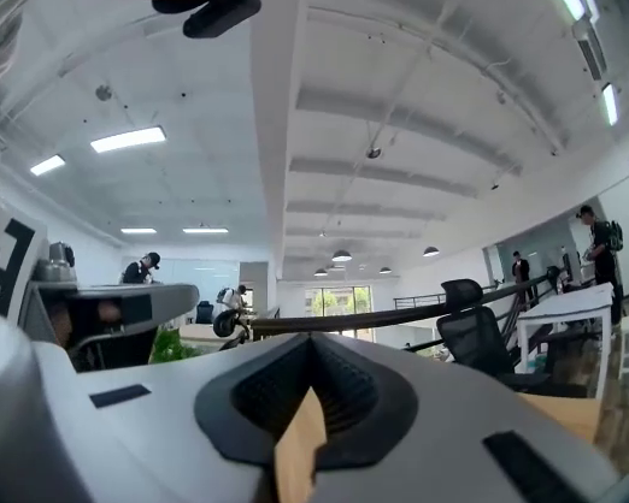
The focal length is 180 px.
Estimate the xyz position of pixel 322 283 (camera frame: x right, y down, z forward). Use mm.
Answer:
(300, 1223, 6894)

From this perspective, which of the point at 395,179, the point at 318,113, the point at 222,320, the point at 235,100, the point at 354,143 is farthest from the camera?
the point at 395,179

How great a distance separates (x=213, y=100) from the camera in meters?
1.880

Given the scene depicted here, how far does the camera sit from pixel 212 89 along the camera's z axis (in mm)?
1720

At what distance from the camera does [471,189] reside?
4099 millimetres

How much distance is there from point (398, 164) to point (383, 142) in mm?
891

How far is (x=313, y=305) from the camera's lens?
6.716 m

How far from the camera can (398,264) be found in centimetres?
691.4

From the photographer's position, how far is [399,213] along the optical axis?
5124mm

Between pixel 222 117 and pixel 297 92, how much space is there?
3.933 ft

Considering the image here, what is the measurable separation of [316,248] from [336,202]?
7.902 ft

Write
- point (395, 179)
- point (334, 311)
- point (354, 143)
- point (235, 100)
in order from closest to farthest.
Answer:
point (235, 100) → point (354, 143) → point (395, 179) → point (334, 311)

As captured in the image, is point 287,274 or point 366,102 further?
point 287,274

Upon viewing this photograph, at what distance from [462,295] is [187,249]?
246.73 inches

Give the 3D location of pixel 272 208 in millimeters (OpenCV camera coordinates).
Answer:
(-484, -498, 2053)

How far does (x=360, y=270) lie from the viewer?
7019 millimetres

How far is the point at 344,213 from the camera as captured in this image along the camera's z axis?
4.970 m

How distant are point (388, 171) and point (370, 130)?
136.4cm

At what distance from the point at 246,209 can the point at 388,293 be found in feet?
19.163

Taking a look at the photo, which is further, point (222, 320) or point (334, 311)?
point (334, 311)

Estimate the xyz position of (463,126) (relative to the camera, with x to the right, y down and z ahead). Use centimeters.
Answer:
(260.1, -214.0, 224.4)

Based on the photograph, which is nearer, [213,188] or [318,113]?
[318,113]

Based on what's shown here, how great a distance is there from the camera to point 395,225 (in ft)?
19.307
